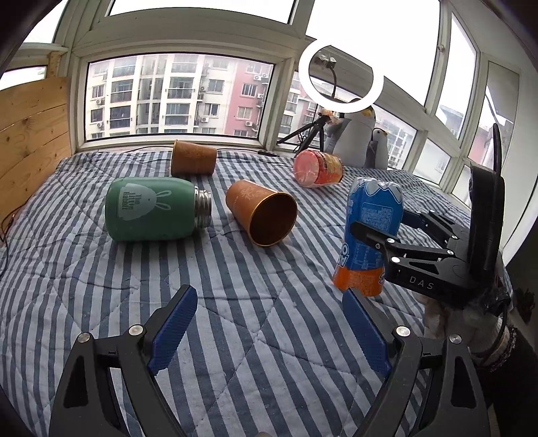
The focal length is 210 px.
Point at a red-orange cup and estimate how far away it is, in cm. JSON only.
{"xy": [318, 168], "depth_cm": 40.2}
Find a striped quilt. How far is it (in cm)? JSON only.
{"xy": [235, 303], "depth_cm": 18.4}
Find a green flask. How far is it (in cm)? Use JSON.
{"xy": [151, 210], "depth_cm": 18.8}
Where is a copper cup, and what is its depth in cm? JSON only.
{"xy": [266, 215], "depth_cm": 28.0}
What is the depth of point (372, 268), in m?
0.192
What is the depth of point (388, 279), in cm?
13.5
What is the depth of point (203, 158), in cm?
35.4
